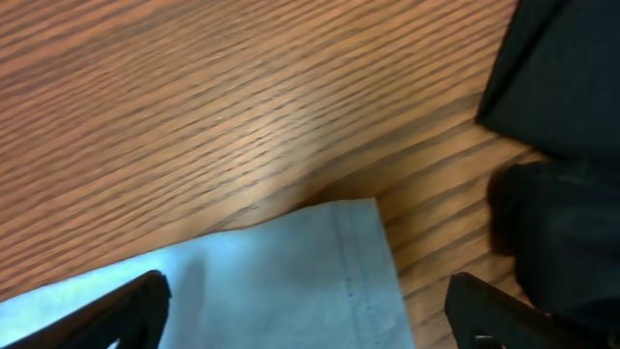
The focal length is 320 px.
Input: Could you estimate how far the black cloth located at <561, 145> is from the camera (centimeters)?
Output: 11.3
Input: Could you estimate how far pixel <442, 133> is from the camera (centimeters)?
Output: 12.6
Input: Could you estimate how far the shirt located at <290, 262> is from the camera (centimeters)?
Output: 12.5
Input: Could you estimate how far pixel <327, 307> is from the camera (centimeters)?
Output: 12.4
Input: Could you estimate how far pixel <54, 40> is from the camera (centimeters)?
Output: 12.8
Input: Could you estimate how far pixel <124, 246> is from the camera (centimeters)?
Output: 12.6
